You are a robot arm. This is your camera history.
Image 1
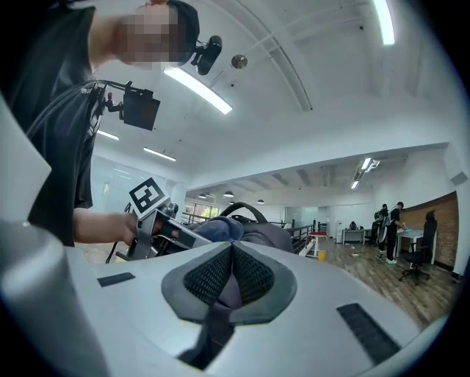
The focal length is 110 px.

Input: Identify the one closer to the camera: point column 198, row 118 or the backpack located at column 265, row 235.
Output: The backpack located at column 265, row 235.
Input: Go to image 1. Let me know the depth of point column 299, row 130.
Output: Approximately 198 cm.
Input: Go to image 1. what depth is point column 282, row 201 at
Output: Approximately 550 cm.
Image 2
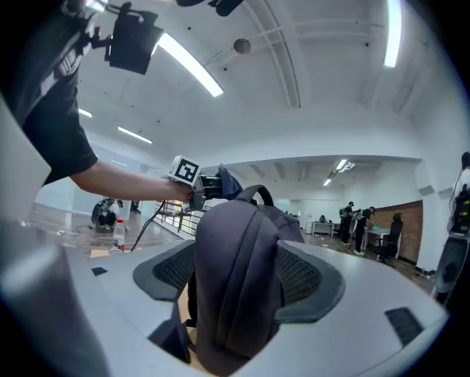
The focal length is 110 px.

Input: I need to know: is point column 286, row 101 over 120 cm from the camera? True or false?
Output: True.
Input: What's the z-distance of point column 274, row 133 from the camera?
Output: Approximately 220 cm.
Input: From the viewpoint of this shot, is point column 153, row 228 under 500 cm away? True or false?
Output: True.
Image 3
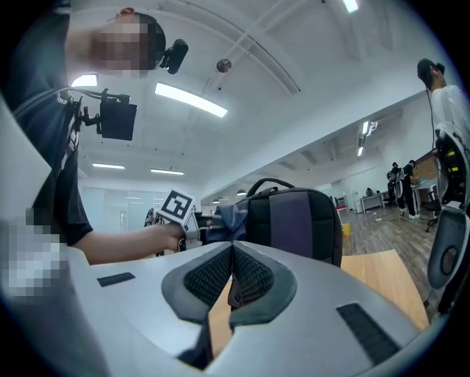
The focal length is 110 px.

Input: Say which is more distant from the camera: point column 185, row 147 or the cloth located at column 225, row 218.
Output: Point column 185, row 147.
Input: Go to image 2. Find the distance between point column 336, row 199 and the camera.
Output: Approximately 434 cm.
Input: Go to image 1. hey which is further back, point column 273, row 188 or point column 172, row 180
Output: Point column 273, row 188.
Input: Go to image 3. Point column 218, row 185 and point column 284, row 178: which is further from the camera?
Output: Point column 284, row 178.
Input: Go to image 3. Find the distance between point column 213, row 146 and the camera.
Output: Approximately 391 cm.
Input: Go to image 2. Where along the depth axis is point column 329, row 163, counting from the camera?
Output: Approximately 380 cm.
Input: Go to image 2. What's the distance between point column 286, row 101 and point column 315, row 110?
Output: Approximately 69 cm.
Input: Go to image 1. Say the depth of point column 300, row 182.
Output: Approximately 526 cm.
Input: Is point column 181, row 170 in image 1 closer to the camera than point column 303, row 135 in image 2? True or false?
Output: False.
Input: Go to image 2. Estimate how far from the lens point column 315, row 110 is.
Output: Approximately 175 cm.
